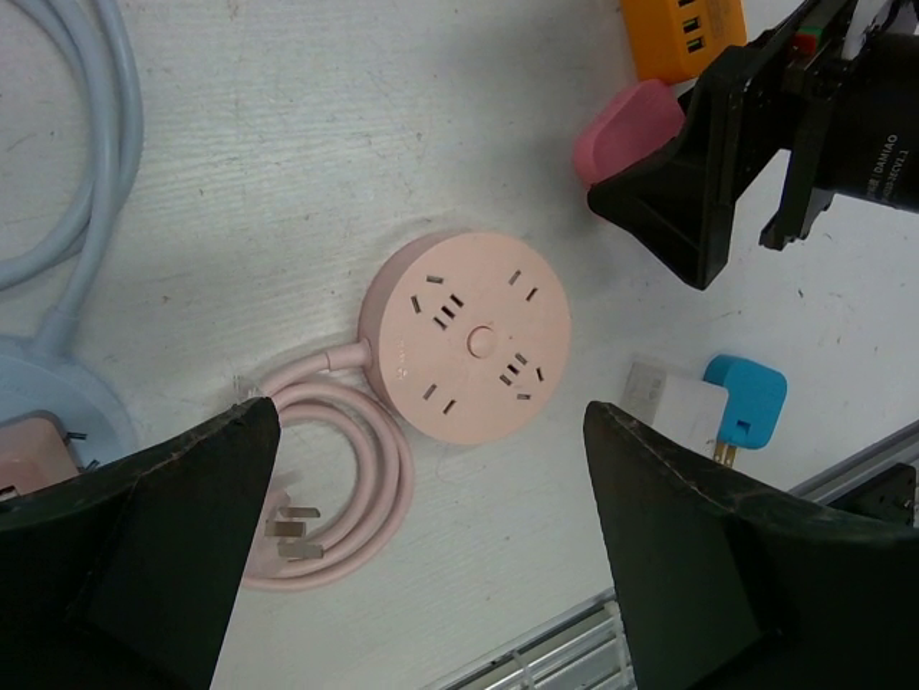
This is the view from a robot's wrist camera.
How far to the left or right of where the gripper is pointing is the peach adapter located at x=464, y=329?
right by 0.5 inches
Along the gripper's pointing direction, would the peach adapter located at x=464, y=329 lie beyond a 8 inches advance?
nope
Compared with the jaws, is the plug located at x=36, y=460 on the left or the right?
left
